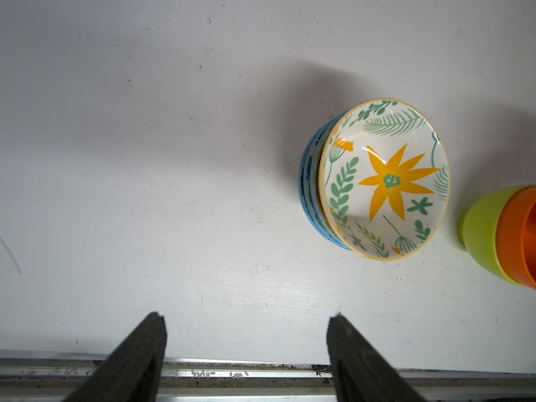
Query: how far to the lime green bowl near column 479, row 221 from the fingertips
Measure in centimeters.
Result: 32 cm.
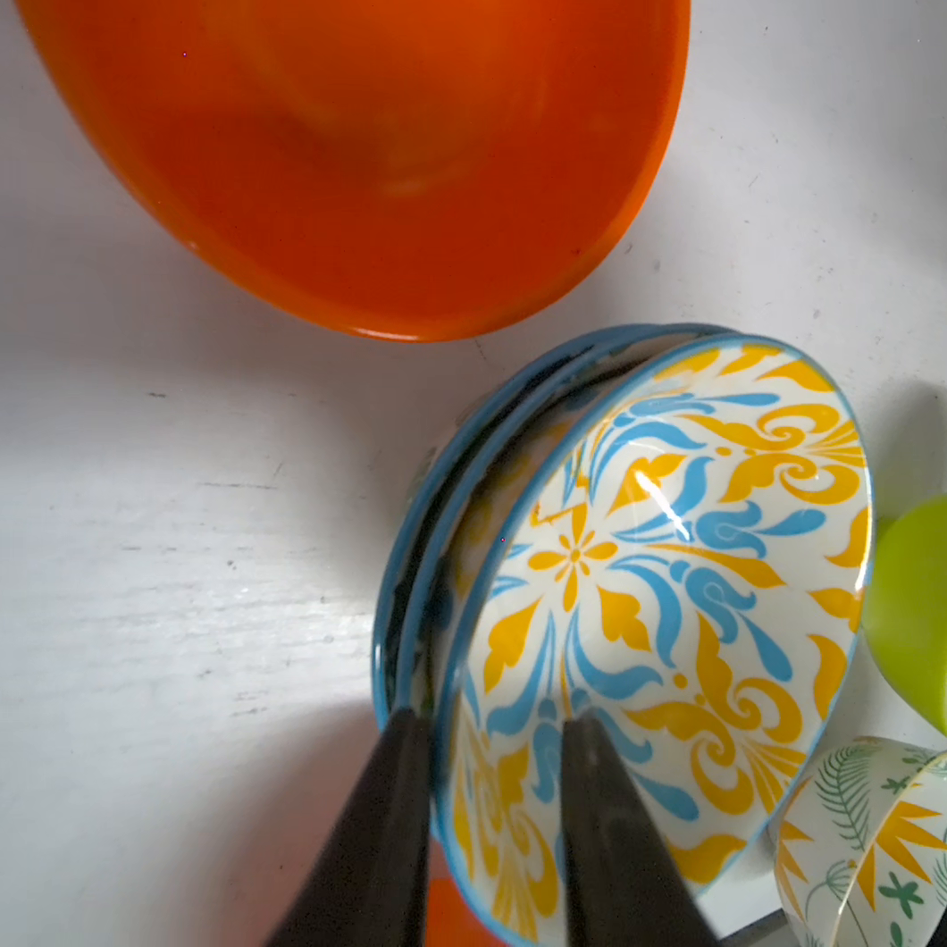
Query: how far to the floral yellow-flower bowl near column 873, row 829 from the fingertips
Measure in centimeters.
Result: 25 cm.
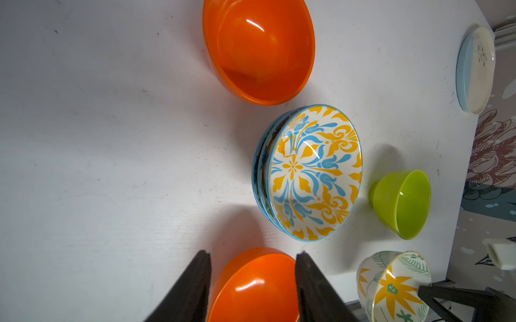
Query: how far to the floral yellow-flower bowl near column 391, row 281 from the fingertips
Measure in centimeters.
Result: 33 cm.
